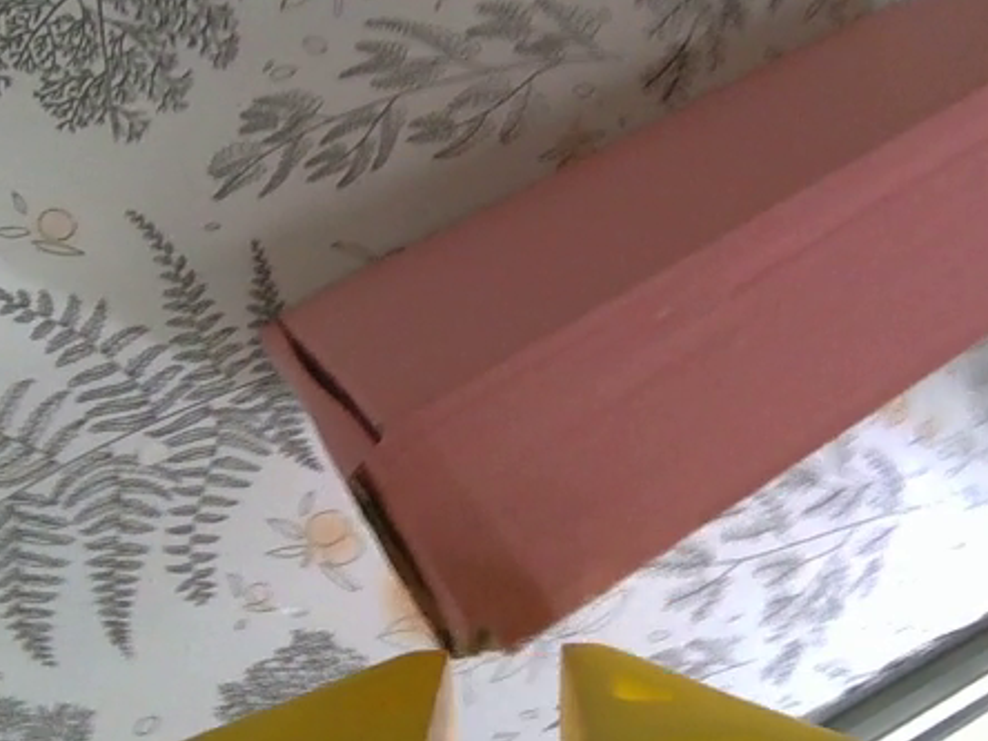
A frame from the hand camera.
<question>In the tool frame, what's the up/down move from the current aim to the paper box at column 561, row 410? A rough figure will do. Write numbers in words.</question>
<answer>Twenty-two millimetres up</answer>
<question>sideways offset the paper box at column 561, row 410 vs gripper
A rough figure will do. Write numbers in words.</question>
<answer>Six millimetres to the right</answer>
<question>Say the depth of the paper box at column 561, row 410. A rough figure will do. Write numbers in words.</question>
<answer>One hundred six millimetres</answer>
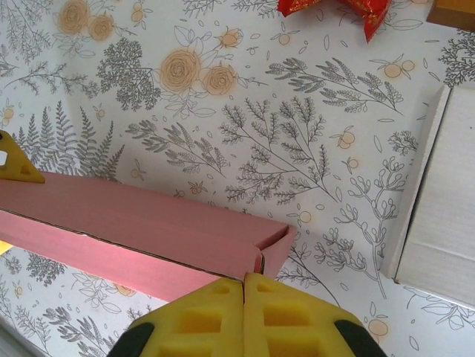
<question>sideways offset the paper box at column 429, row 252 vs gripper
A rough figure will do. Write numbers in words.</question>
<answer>One hundred seventeen millimetres to the right</answer>
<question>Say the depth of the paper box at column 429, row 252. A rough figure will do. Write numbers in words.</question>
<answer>One hundred seventy-seven millimetres</answer>
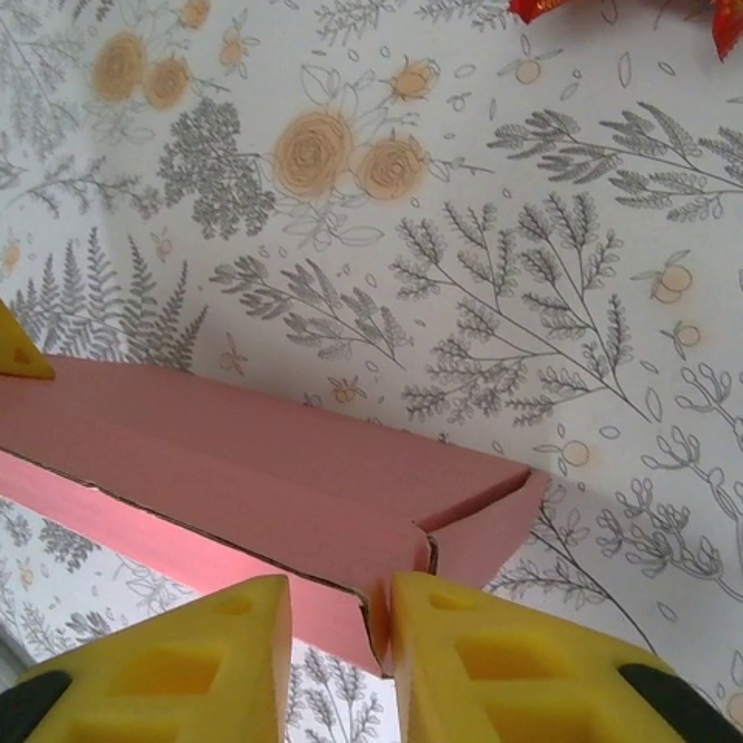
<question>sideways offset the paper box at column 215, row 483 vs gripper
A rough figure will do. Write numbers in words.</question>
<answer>Twenty-five millimetres to the left</answer>
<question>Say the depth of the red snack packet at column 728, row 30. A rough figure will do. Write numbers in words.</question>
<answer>One hundred eighty-five millimetres</answer>
